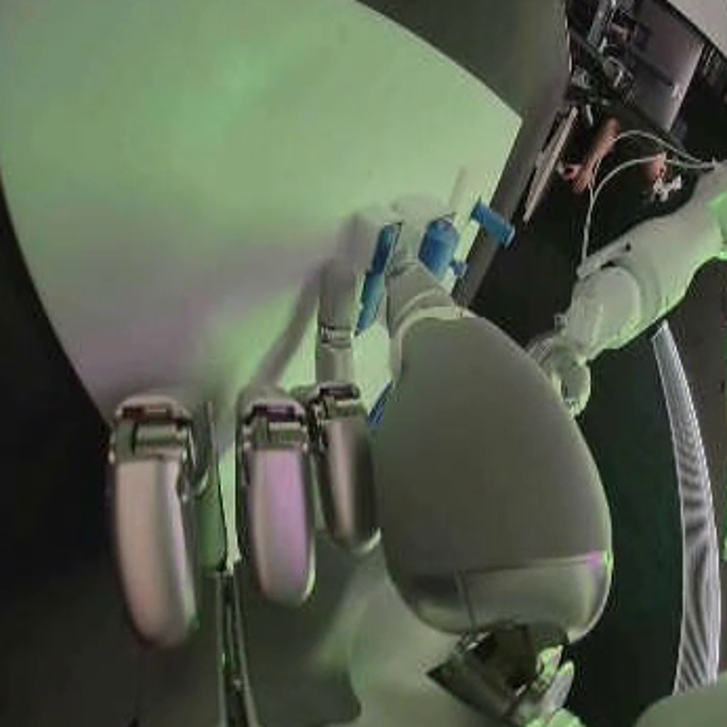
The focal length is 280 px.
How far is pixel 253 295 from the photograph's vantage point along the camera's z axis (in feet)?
0.31

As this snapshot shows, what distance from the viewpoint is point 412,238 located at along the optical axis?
134 mm

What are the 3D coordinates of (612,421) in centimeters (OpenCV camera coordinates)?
(146.3, 28.2, 125.0)

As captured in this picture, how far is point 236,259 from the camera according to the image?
8.1 centimetres

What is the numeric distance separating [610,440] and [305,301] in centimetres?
179.2

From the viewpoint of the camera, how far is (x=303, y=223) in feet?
0.31

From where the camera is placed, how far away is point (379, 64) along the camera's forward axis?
76 mm

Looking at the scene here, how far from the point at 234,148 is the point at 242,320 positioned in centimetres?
4.9

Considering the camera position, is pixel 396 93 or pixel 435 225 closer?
pixel 396 93

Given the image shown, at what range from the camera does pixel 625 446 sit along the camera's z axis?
117.3 cm

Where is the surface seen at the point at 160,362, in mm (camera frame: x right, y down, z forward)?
(-64, 0, 76)

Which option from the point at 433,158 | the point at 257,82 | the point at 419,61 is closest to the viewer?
the point at 257,82

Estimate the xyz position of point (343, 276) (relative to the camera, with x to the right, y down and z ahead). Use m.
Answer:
(-0.009, -0.030, 0.119)

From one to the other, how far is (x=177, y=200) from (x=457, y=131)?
154 millimetres

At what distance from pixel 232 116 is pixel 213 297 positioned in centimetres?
4.4

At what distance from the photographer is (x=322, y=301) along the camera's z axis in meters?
0.12

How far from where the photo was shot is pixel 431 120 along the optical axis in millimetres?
117

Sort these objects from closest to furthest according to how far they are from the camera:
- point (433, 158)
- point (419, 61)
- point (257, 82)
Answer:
point (257, 82) < point (419, 61) < point (433, 158)

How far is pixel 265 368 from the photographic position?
0.12 m

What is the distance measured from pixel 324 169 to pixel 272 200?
0.071 feet

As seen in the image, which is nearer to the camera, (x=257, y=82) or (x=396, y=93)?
(x=257, y=82)

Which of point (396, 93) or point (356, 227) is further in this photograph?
point (356, 227)

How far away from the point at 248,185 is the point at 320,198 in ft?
0.10
